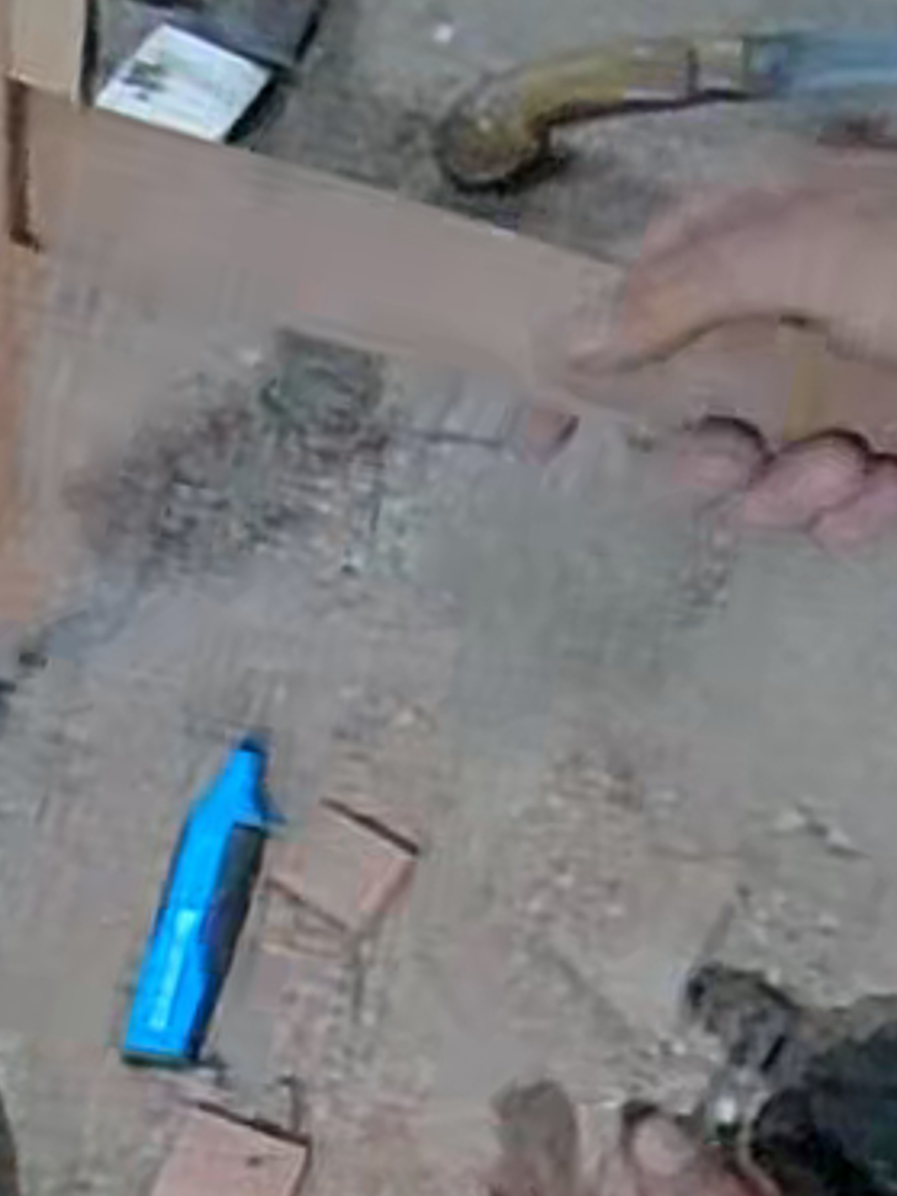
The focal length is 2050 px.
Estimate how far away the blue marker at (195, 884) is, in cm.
64.1
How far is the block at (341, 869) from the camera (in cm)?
64.6
